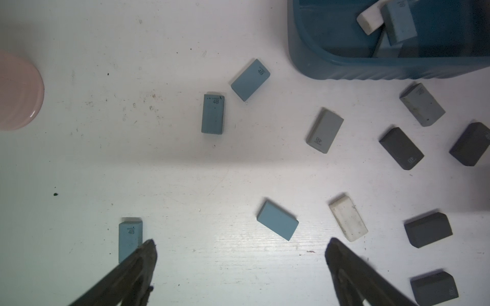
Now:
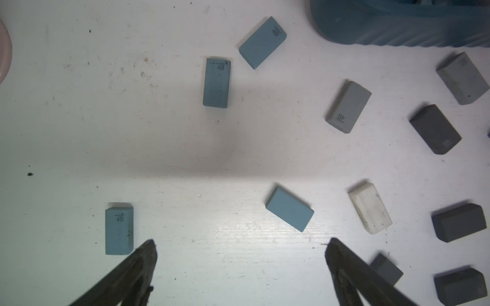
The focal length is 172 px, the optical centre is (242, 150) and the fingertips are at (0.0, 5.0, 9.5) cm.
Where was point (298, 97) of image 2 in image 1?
[282, 123]
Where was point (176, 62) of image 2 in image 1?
[179, 97]
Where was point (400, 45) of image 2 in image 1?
[366, 79]
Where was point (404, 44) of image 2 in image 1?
[369, 78]
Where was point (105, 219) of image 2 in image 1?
[118, 232]
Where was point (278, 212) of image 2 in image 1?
[268, 223]
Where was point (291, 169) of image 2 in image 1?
[278, 185]
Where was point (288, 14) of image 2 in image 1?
[271, 55]
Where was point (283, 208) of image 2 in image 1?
[272, 220]
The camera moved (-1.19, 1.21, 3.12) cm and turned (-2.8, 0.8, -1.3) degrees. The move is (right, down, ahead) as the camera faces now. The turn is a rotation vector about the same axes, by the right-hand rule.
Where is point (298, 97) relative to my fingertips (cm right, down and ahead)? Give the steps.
Same point in image 1: (282, 123)
Lens distortion: small
Without the rotation = (282, 123) rotated by (2.8, -0.8, 1.3) degrees = (281, 115)
Disparity in y = 115 - 97 = 18 px
Pixels from centre = 115 - 150 = -35 px
Depth = (focal length * move down - pixels from centre * move ahead) / disparity = (172 * 1.21 - (-35) * 3.12) / 18 = (208.12 - (-109.2)) / 18 = 317.32 / 18 = 17.6 cm
Right of the camera ~ 5.7 cm
Down from the camera ~ -5.1 cm
From the fingertips = (right, down, depth) - fingertips = (5.7, -5.1, 17.6) - (0.0, 5.0, 9.5) = (5.7, -10.1, 8.1) cm
Would closing now pinch that exact spot? no
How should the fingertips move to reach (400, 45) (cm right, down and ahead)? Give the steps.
Same point in image 1: (366, 79)
Lens distortion: small
Without the rotation = (366, 79) rotated by (2.8, -0.8, 1.3) degrees = (367, 73)
Disparity in x = 367 - 400 = -33 px
Pixels from centre = 367 - 242 = 125 px
Depth = (focal length * move right - pixels from centre * move ahead) / disparity = (172 * (-1.19) - 125 * 3.12) / (-33) = (-204.68 - 390) / (-33) = -594.68 / (-33) = 18.0 cm
Right of the camera ~ 16.6 cm
Down from the camera ~ -10.4 cm
From the fingertips = (right, down, depth) - fingertips = (16.6, -10.4, 18.0) - (0.0, 5.0, 9.5) = (16.6, -15.4, 8.5) cm
Would closing now pinch that exact spot? no
